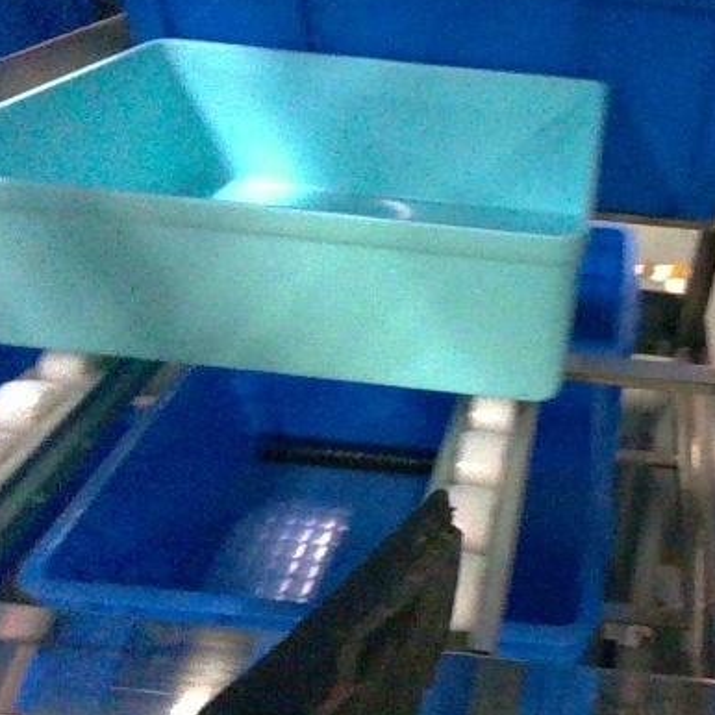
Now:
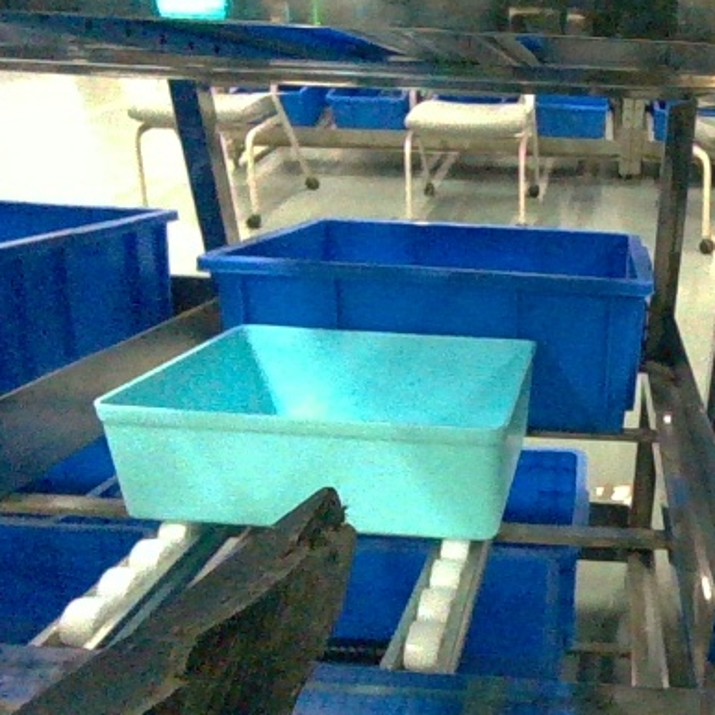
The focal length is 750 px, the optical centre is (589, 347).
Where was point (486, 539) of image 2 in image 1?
[539, 400]
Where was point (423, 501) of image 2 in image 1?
[446, 342]
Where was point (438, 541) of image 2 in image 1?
[466, 398]
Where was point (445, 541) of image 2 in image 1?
[478, 399]
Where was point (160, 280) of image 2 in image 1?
out of view
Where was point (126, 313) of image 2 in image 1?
[17, 16]
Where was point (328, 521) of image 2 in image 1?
on the gripper
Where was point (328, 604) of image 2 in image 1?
on the gripper
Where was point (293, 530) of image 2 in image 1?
on the gripper
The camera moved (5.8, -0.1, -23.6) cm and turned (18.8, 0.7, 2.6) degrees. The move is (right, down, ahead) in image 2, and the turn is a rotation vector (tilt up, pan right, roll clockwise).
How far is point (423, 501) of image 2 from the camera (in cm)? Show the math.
Same point in image 1: (446, 342)
Lens distortion: small
Corrected for the turn = (446, 342) rotated by (-18.8, -0.7, -2.6) degrees = (434, 604)
Disparity in y = 604 - 501 = 103 px
Pixels from centre = 604 - 347 = 257 px
Depth = (focal length * move down - pixels from centre * move ahead) / disparity = (750 * (-0.1) - 257 * (-23.6)) / 103 = (-75 - (-6065.2)) / 103 = 5990.2 / 103 = 58.2 cm
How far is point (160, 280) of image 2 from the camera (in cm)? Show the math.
Same point in image 1: out of view, so can't triangulate
Depth by eye: about 108.5 cm
